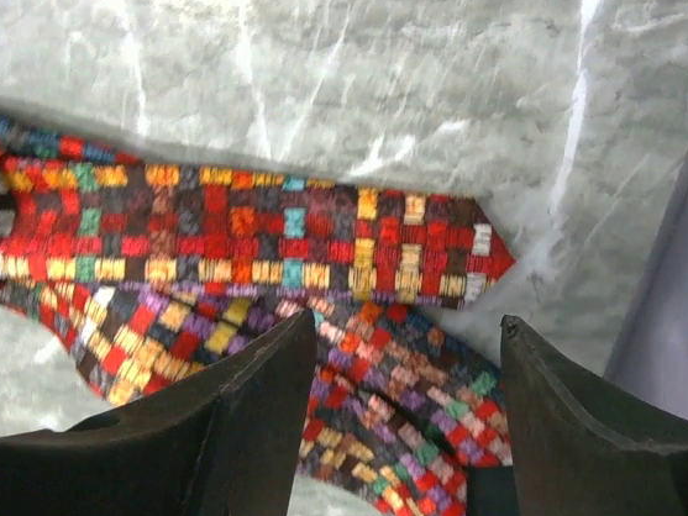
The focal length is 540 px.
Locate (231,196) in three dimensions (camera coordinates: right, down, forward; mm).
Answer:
(-32, -18, 161)

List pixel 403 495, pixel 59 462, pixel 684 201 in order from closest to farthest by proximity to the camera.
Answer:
pixel 59 462 < pixel 684 201 < pixel 403 495

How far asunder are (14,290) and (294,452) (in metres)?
0.112

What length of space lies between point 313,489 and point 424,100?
14.7 cm

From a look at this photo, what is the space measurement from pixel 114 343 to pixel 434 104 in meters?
0.114

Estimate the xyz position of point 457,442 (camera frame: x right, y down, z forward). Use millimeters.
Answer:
(38, 61, 174)

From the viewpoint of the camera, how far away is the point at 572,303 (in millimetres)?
159

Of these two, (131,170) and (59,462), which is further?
(131,170)

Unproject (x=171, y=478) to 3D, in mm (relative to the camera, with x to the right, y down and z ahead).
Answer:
(-21, 27, 70)

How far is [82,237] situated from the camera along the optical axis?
0.540 feet

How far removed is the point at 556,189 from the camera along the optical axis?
147mm

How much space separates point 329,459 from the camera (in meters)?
0.187

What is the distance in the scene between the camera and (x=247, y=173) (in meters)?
0.163

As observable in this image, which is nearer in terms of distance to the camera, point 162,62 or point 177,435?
point 177,435

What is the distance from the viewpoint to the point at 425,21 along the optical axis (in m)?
0.139

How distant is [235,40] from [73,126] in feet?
0.187

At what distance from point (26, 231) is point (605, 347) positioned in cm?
17.7

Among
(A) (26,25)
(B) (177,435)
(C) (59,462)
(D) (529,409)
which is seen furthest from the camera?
(A) (26,25)

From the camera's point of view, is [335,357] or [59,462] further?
[335,357]

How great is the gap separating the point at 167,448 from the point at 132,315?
10.3cm

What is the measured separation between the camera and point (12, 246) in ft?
0.546

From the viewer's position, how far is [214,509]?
83 mm

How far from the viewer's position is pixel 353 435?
0.184 m
